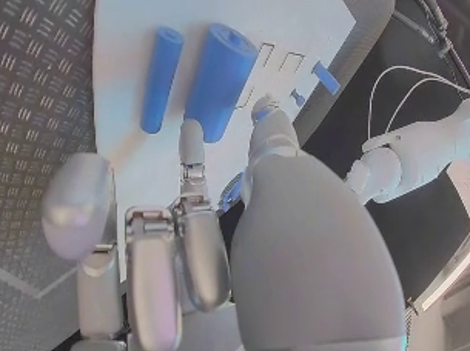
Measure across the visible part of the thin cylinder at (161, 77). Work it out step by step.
Real size ~ 5.5 cm
Endpoints: (150, 133), (171, 29)
Size in pixels = sqrt((171 - 150)**2 + (133 - 29)**2) = 106 px
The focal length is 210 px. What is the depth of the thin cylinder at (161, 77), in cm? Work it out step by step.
Distance from the camera = focal length * real size / size in pixels = 210 * 5.5 / 106 = 10.9 cm
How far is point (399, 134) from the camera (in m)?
0.34
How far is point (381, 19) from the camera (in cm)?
40.7
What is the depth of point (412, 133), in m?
0.33
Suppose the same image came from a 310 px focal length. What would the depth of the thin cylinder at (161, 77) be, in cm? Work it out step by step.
Distance from the camera = focal length * real size / size in pixels = 310 * 5.5 / 106 = 16.1 cm
